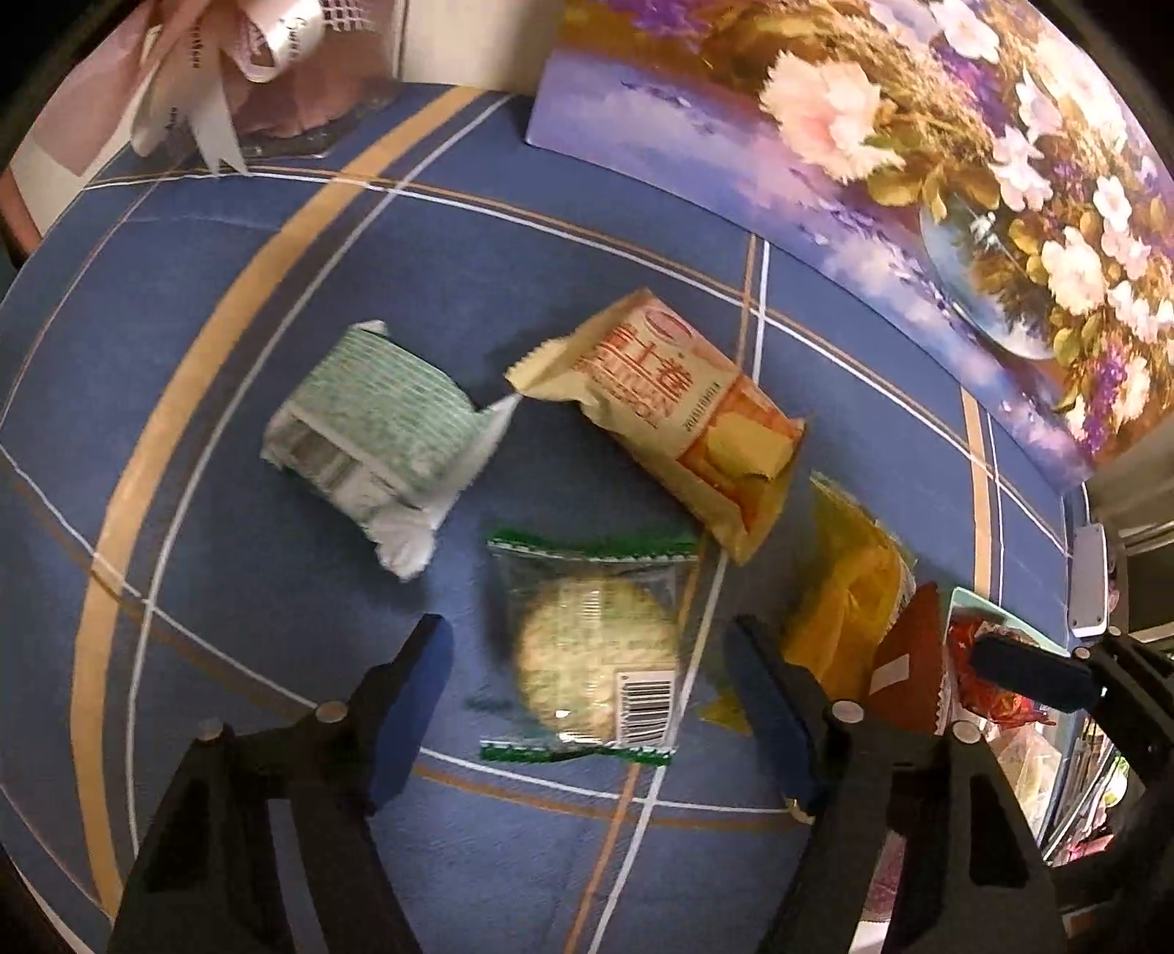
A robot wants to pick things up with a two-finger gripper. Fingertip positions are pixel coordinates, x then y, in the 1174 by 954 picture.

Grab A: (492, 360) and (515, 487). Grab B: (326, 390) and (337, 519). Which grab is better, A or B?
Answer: A

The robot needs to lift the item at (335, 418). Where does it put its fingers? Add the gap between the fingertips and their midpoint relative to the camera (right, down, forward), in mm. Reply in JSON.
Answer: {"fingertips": [[544, 318], [550, 457]], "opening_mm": 58, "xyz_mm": [-13, -43, 155]}

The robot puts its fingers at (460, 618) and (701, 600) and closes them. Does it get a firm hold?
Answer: Yes

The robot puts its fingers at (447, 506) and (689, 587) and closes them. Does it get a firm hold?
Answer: No

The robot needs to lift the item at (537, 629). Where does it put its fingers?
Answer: [[471, 645], [692, 651]]

